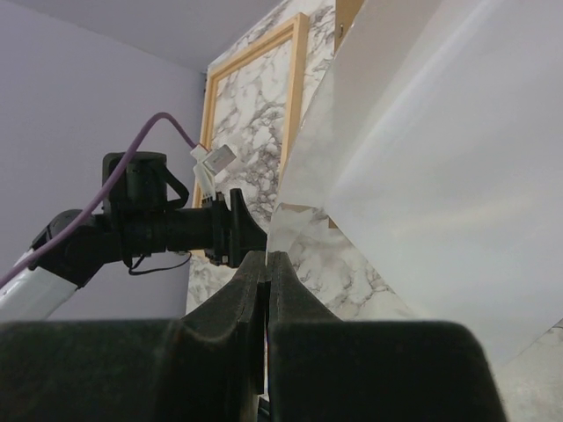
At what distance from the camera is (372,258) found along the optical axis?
42.4cm

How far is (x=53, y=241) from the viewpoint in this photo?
355 mm

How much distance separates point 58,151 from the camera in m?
0.721

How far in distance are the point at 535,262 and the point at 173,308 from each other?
77.0 centimetres

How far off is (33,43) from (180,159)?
0.377 metres

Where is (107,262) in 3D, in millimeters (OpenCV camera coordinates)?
(-202, 57, 393)

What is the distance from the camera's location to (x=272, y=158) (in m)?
0.619

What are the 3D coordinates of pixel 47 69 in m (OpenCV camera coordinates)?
(-0.498, -0.303, 0.717)

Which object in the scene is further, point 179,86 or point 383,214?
point 179,86

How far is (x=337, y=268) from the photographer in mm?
471

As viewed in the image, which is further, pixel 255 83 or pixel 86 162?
pixel 86 162

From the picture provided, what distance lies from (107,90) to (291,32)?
0.460m

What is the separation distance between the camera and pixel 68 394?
30mm

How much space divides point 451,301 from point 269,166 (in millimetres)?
379

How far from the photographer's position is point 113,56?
0.802 metres

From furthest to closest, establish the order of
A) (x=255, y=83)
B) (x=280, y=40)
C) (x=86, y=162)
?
(x=86, y=162) → (x=255, y=83) → (x=280, y=40)

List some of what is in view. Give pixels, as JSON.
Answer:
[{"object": "sheet", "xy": [422, 158]}]

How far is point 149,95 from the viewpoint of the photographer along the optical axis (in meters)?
0.850
